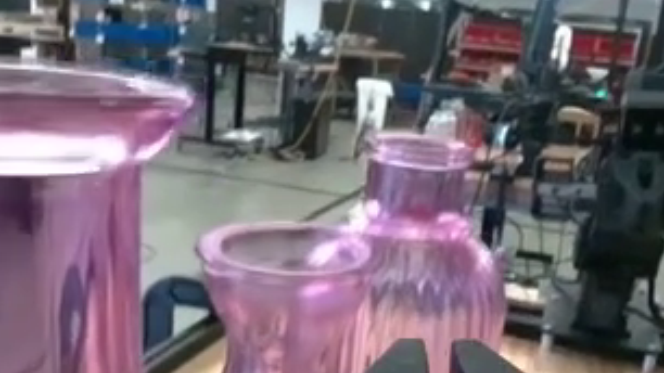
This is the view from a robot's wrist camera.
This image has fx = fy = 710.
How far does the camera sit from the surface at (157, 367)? ~0.610 m
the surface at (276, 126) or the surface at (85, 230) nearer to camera the surface at (85, 230)
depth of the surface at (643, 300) ~0.814 m
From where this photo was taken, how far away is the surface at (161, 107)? ~0.070 m
